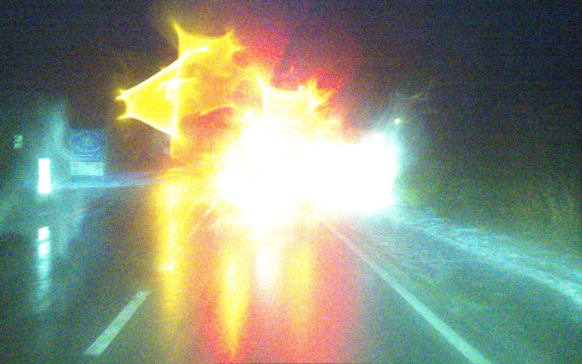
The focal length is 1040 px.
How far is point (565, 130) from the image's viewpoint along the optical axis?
16291mm

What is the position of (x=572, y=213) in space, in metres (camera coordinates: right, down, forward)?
(4.52, 0.55, 16.58)

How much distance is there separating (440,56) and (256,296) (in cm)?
2009

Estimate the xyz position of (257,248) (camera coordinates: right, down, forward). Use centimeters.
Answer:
(-60, 133, 1991)

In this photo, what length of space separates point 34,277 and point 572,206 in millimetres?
18888

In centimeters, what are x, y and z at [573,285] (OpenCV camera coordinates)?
(322, 120, 1175)

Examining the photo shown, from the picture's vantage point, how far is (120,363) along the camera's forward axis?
7980 millimetres

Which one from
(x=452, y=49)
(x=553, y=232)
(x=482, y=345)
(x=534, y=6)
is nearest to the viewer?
(x=482, y=345)

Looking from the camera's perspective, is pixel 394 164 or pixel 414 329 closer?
pixel 414 329

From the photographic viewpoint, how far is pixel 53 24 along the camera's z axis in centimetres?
3810

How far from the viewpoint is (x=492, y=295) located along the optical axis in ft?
37.2

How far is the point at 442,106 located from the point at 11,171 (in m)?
13.0

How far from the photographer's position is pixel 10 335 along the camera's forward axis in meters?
9.17

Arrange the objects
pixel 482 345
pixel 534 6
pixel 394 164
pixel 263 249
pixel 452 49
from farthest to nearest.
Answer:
pixel 452 49
pixel 394 164
pixel 534 6
pixel 263 249
pixel 482 345

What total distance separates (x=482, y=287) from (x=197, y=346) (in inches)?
175

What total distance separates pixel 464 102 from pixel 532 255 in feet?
55.8

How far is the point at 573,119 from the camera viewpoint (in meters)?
16.2

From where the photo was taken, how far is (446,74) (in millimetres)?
39265

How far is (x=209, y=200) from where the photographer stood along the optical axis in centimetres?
1988

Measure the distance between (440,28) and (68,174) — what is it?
13.7 meters

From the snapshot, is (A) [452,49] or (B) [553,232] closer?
(B) [553,232]

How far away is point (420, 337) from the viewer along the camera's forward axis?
8.88 m

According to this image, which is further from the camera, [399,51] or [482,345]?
[399,51]
